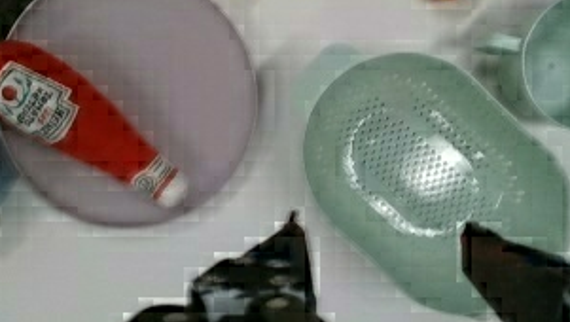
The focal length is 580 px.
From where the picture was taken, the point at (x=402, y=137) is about 551 millimeters away.
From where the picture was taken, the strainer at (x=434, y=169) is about 554 millimeters away.
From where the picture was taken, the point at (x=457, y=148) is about 548 millimeters away.
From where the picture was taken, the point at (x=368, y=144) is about 551 millimeters away.
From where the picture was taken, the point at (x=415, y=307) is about 600 millimeters away.
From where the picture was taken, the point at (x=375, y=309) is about 598 millimeters away.
